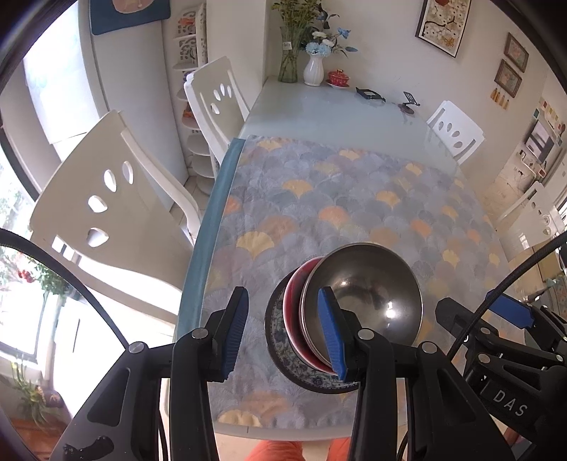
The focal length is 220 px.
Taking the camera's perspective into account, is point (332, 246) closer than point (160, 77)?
Yes

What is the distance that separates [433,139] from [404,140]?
0.254 m

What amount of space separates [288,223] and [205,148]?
98.0 centimetres

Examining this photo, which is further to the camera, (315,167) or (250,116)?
(250,116)

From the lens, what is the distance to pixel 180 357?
61 millimetres

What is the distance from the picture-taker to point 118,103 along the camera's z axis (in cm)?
57.6

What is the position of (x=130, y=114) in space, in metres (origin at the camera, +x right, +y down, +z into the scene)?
(-0.671, -0.546, 0.687)

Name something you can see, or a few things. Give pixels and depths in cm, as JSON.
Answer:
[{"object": "patterned plate", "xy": [280, 355], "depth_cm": 22.6}, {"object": "red bowl", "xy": [294, 301], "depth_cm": 18.8}, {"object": "steel bowl", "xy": [369, 301], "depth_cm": 20.6}]

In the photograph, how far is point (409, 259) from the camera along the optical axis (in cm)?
33.8

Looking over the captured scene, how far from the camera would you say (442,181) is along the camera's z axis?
1.590 ft

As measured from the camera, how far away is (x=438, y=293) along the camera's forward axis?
30.3cm

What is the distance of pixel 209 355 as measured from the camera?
0.069m

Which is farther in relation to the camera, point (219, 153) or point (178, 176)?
point (178, 176)

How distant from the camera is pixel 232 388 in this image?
217 mm

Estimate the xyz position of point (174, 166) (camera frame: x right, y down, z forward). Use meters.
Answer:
(-0.688, -0.454, 1.237)

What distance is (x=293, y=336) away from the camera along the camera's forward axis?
17.4cm

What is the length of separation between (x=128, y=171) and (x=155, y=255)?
8.34 inches

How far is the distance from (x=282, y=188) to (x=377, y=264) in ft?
0.838
